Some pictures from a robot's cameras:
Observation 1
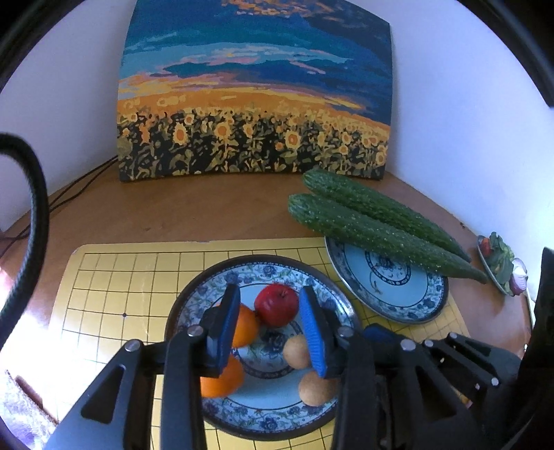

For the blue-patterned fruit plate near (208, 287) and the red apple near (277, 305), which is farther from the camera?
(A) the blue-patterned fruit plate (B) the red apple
(A)
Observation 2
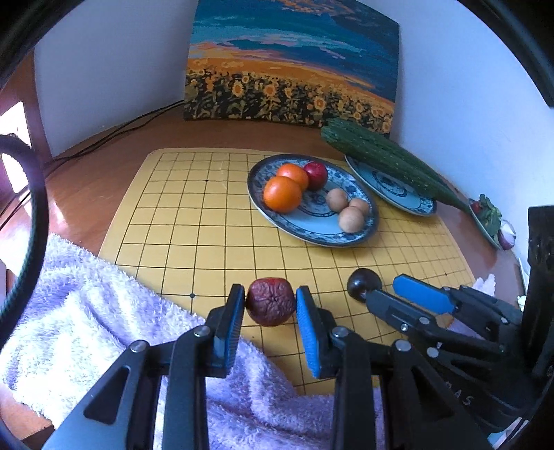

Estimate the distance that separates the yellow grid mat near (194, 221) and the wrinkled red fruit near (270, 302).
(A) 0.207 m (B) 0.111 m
(B)
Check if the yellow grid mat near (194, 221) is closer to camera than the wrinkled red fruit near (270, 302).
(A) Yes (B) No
(B)
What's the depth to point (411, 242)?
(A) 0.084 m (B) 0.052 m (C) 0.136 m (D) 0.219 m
(D)
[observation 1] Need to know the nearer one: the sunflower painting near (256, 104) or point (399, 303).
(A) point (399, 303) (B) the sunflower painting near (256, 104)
(A)
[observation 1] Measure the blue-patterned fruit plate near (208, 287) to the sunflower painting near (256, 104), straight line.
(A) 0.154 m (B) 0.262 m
(B)
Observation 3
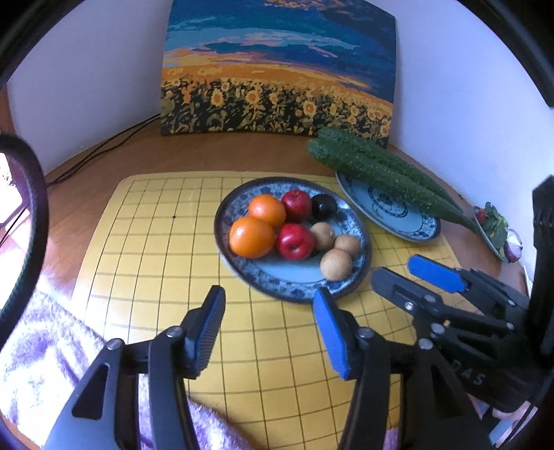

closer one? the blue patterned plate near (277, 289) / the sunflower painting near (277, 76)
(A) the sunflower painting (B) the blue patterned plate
(B)
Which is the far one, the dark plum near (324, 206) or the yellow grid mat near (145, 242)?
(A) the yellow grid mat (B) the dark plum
(B)
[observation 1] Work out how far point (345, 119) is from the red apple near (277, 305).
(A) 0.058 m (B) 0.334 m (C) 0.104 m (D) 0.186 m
(B)
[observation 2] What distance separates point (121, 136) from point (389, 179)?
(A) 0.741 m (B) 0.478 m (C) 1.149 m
(B)
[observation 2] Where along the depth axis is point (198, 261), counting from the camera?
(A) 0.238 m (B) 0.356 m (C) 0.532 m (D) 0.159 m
(D)
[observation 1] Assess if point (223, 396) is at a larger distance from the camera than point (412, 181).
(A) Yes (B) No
(B)
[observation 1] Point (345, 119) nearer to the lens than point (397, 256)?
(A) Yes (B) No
(B)
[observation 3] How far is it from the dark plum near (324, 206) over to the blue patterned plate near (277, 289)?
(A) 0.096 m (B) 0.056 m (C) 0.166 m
(A)
